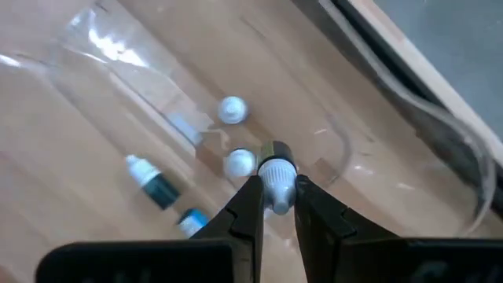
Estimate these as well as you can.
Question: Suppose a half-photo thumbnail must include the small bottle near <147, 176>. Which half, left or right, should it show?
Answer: left

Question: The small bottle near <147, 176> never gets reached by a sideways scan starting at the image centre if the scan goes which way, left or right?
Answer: right

